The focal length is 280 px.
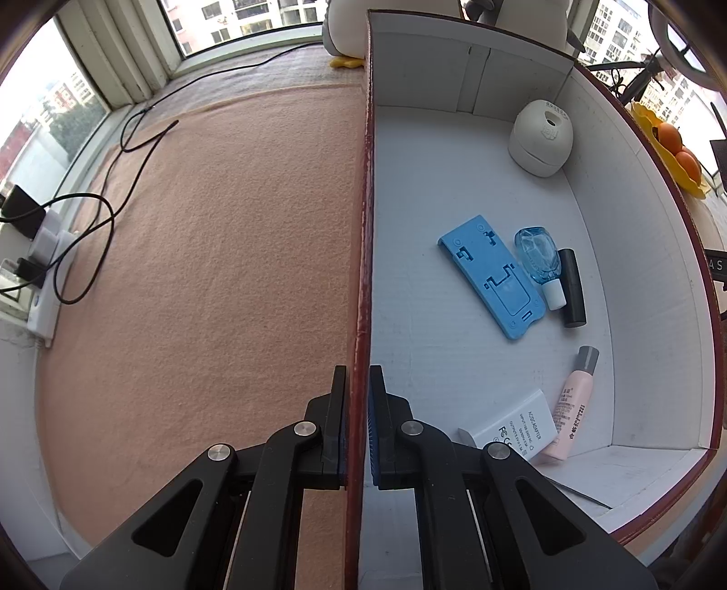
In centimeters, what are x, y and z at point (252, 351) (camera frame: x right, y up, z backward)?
(-6.3, -2.9, -15.4)

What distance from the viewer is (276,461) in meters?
0.063

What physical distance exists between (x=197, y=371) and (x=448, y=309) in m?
0.158

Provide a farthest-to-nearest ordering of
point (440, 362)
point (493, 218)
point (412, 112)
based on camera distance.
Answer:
1. point (412, 112)
2. point (493, 218)
3. point (440, 362)

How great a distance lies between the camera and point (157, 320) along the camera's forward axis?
0.162 metres

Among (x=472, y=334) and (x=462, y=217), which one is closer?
(x=472, y=334)

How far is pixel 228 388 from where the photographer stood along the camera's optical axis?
0.148m

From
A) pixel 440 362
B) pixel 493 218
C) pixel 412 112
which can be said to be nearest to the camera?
pixel 440 362

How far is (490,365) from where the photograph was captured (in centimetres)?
14.6

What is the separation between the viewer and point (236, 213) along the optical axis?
18.5 cm

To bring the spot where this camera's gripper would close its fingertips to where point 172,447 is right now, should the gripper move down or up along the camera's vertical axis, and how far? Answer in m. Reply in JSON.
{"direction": "down", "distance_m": 0.061}

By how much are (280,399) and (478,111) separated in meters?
0.295

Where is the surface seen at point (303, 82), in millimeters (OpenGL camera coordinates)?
(-64, 251, -243)

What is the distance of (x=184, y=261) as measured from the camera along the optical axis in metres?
0.175

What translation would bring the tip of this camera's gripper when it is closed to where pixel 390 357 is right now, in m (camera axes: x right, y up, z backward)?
(0.017, 0.004, -0.019)

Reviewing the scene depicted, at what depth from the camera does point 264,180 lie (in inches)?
7.61

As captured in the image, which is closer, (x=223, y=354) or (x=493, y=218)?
(x=223, y=354)

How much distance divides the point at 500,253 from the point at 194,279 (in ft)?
0.668

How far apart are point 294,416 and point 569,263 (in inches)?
7.80

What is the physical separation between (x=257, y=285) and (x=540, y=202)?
0.720 ft

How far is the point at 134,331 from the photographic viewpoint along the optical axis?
0.525 feet

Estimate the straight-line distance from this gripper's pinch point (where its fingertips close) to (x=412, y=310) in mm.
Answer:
51

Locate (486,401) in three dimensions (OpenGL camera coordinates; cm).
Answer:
(7.2, -5.6, -14.0)

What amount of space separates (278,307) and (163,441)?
125mm

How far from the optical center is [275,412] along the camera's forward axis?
0.470ft

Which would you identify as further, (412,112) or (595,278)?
(412,112)

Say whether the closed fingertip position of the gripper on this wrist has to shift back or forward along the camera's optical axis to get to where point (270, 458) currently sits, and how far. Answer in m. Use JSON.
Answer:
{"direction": "back", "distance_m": 0.067}
